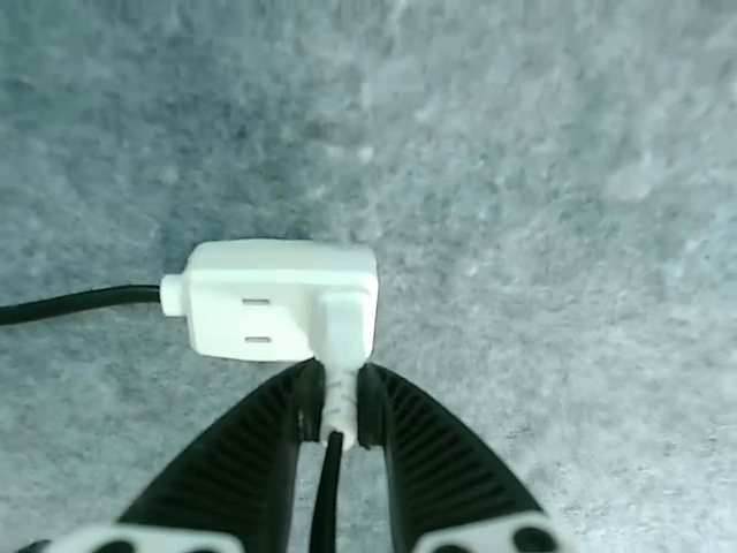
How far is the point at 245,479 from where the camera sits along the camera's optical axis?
0.089 m

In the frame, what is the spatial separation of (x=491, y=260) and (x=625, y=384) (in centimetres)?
7.5

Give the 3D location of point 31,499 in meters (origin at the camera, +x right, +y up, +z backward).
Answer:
(-0.131, -0.084, -0.194)

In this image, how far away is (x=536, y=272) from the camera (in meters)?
0.155

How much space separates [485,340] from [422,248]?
0.042 metres

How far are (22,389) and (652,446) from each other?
0.224 meters

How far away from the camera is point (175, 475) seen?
86mm

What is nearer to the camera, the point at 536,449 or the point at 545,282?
the point at 545,282

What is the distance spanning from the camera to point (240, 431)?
98mm

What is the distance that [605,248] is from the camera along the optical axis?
151 millimetres

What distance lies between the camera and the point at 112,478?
0.190 meters

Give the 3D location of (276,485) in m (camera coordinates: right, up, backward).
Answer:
(-0.018, -0.036, -0.090)

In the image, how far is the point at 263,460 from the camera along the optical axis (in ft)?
0.307

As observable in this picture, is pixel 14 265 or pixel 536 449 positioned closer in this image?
pixel 14 265

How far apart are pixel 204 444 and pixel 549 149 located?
10.5 cm

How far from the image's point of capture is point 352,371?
0.125 metres

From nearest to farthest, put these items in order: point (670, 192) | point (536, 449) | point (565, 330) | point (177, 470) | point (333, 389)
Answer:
1. point (177, 470)
2. point (333, 389)
3. point (670, 192)
4. point (565, 330)
5. point (536, 449)
